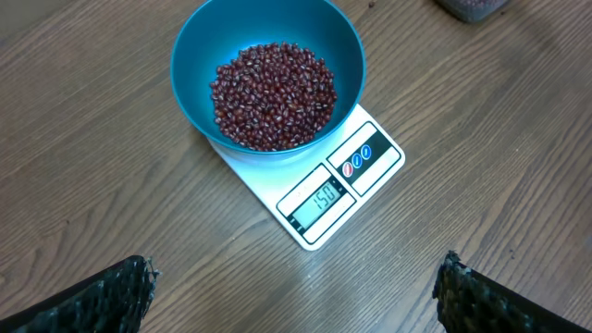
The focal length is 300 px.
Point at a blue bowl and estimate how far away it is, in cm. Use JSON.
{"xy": [228, 26], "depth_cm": 29.7}
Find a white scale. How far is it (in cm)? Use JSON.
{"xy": [313, 184], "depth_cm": 31.2}
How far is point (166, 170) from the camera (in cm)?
33.0
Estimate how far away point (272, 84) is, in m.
0.302
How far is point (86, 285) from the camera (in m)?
0.071
